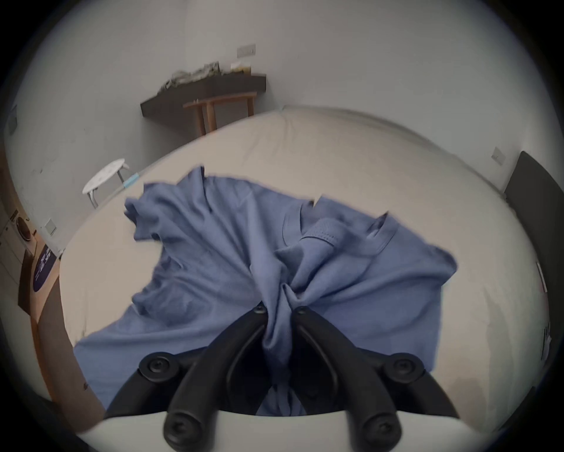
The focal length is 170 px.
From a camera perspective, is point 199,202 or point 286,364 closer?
point 286,364

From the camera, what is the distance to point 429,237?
19.8 centimetres

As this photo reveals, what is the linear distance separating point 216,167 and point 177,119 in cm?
164.1

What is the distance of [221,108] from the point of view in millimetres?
1176

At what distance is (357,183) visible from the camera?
28.2 centimetres

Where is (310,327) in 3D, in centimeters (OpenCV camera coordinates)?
(1.4, 5.0, 7.1)

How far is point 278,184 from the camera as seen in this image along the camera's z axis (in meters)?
0.27

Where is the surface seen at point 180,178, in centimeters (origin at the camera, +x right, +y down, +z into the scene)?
(-20.1, -9.5, 28.2)

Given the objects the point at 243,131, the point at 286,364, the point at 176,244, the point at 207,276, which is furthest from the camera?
the point at 243,131

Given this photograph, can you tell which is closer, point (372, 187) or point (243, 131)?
point (372, 187)

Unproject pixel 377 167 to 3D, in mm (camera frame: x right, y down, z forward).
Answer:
(228, -140, 340)

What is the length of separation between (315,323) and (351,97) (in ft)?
4.27

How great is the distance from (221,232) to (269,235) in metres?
0.05

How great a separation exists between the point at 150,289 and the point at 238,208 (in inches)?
5.13

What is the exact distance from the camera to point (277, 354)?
3.01 inches

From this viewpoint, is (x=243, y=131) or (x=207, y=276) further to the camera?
(x=243, y=131)

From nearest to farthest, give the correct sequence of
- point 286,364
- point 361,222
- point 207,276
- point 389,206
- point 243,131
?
point 286,364
point 207,276
point 361,222
point 389,206
point 243,131

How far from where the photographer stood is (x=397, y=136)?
26.05 inches

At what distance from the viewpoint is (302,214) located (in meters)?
0.19

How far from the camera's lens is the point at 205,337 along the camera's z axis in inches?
3.95

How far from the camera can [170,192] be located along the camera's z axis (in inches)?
7.87

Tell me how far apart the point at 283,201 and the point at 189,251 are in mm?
123

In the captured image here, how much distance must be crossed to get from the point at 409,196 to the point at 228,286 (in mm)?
349
